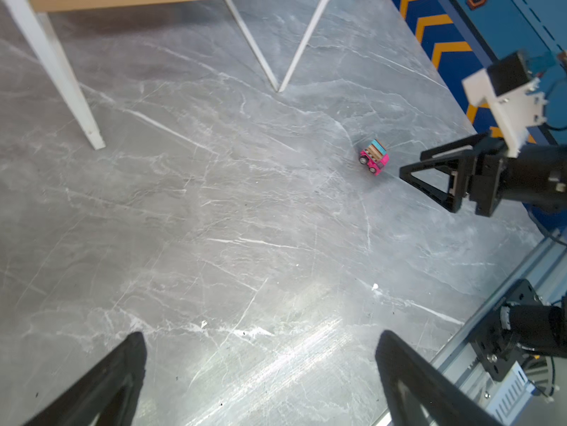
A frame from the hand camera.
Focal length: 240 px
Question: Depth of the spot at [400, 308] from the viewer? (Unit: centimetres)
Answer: 37.7 centimetres

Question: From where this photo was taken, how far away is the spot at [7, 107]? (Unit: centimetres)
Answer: 24.6 centimetres

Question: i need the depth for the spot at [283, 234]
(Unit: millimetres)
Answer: 336 millimetres

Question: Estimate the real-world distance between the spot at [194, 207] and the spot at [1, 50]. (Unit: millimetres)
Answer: 295 millimetres

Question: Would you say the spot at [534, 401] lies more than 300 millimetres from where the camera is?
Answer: Yes

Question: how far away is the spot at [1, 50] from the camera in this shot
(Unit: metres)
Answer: 0.259 metres

